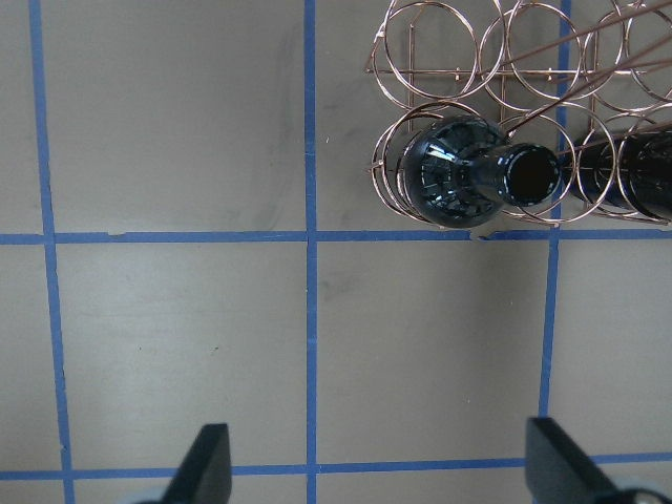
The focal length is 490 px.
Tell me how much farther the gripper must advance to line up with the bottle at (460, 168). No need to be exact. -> around 13 centimetres
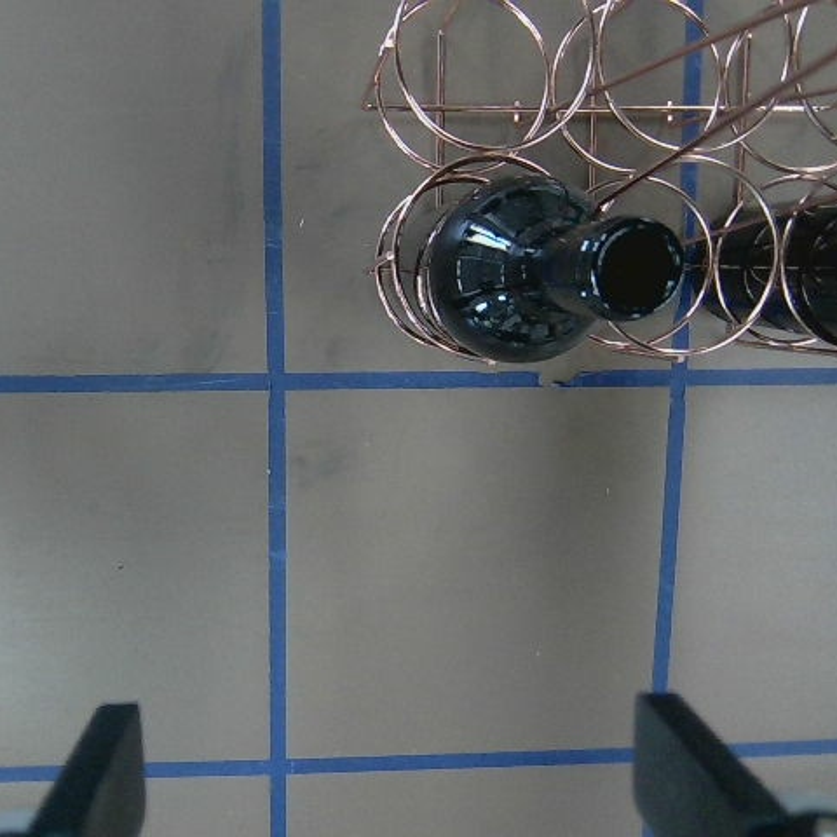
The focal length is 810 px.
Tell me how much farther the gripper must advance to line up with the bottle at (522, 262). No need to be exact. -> around 13 centimetres
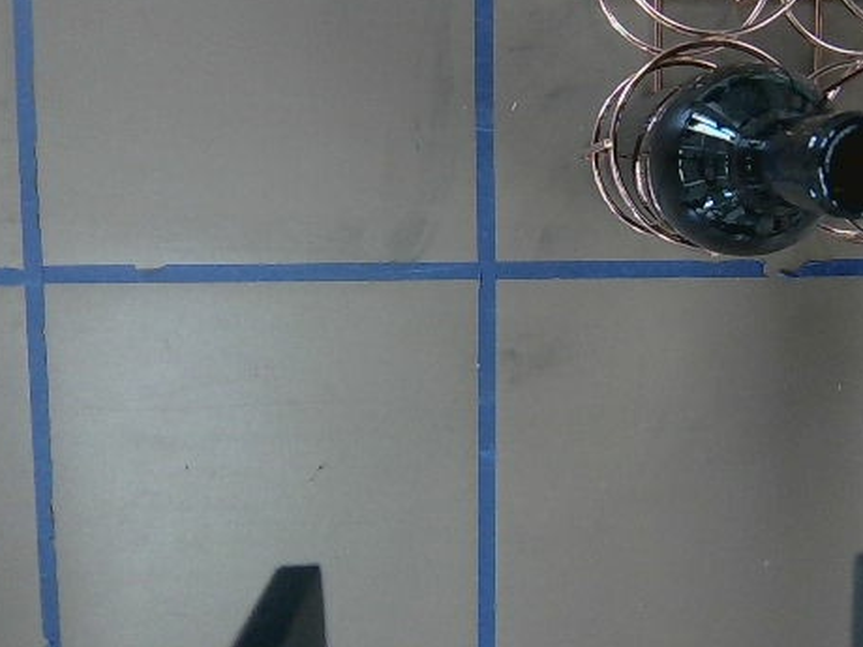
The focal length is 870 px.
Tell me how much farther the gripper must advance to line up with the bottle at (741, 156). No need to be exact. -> around 14 centimetres
